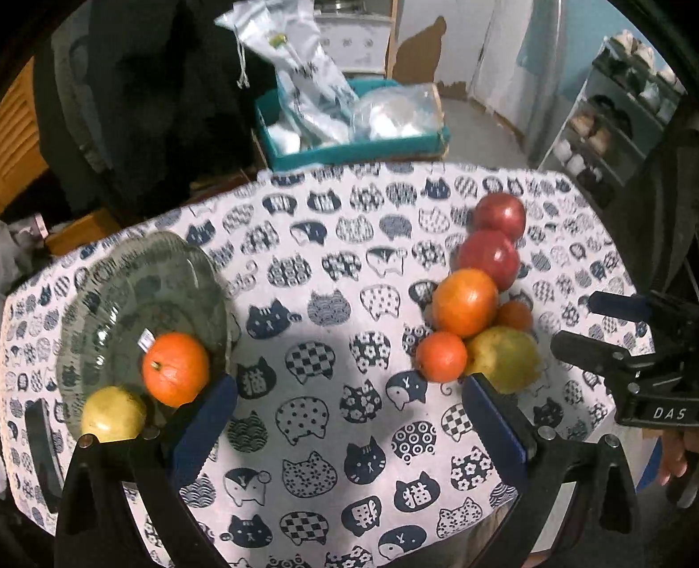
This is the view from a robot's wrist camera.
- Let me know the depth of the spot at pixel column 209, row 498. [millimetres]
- roughly 157 millimetres
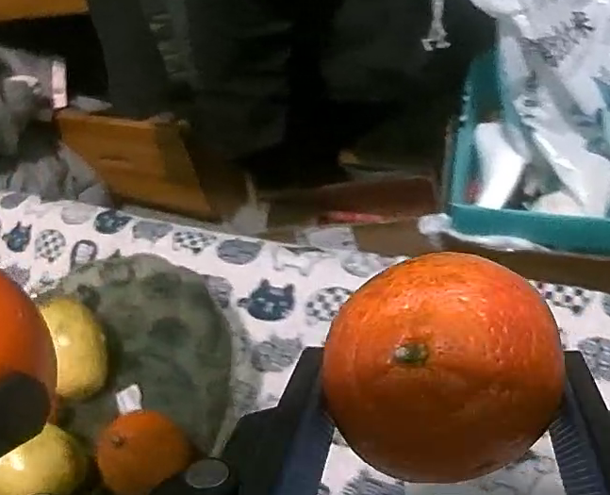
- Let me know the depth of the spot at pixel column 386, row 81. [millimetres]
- roughly 636 millimetres
